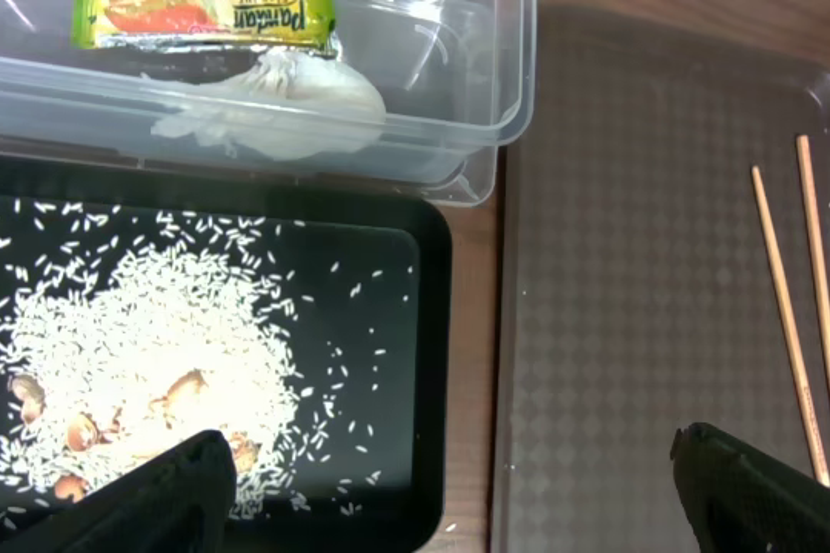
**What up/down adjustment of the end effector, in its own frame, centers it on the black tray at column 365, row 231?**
3.6cm down.

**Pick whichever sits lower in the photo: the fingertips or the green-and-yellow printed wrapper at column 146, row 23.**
The fingertips.

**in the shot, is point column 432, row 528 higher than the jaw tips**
No.

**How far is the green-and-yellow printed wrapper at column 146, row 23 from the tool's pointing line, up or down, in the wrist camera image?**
7.8cm up.

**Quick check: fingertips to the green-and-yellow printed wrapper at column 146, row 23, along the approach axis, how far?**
About 22.8cm.

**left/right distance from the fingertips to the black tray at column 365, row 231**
5.1cm to the left.

